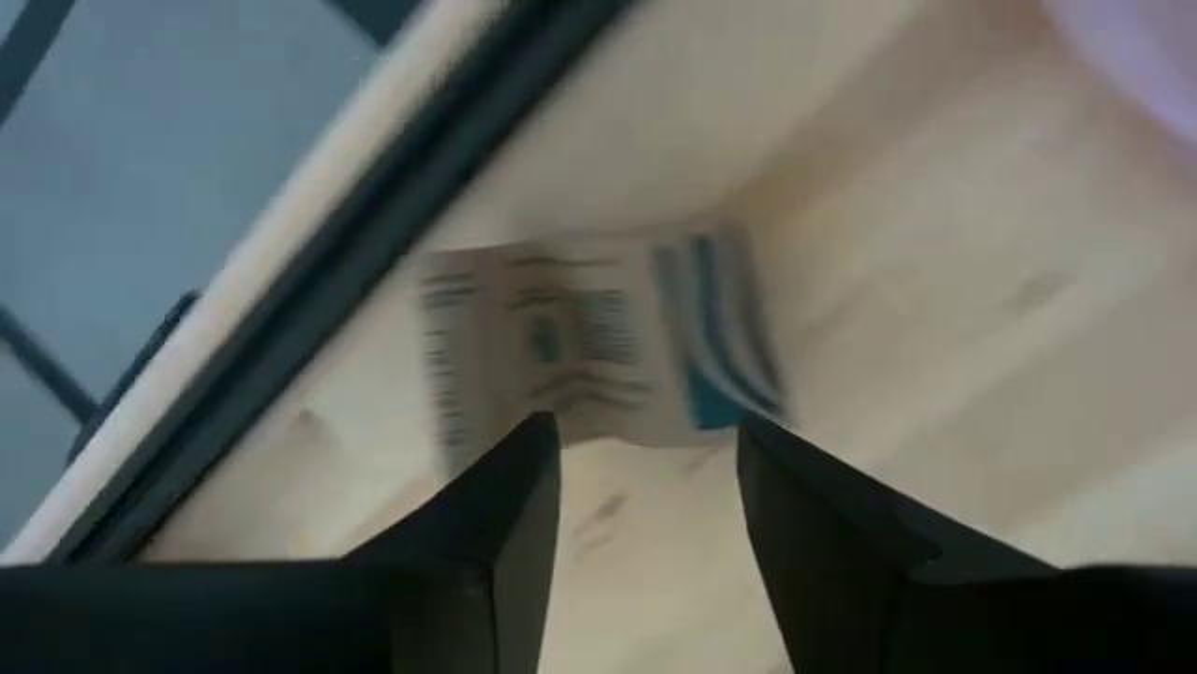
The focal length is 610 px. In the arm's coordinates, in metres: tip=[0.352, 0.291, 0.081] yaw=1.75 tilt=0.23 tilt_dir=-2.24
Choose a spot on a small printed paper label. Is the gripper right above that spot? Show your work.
Small printed paper label: pixel (590, 356)
Where the gripper would land: (672, 383)
Error right in the image ≈ -0.023 m
Error up in the image ≈ 0.005 m
Image right, in the arm's axes = (cos(yaw), sin(yaw)) = (cos(1.75), sin(1.75)) = (-0.178, 0.984)
Image up, in the arm's axes = (-sin(yaw), cos(yaw)) = (-0.984, -0.178)
Move = error right * image right + error up * image up = -0.023 * (-0.178, 0.984) + 0.005 * (-0.984, -0.178) = (-0.001, -0.024) m
New position = tip + move = (0.352, 0.291) + (-0.001, -0.024) = (0.351, 0.267) m
Length of the move = sqrt((-0.001)^2 + (-0.024)^2) = 0.024 m
Lined up (within 0.02 m)? 0.024 >= 0.02, so no
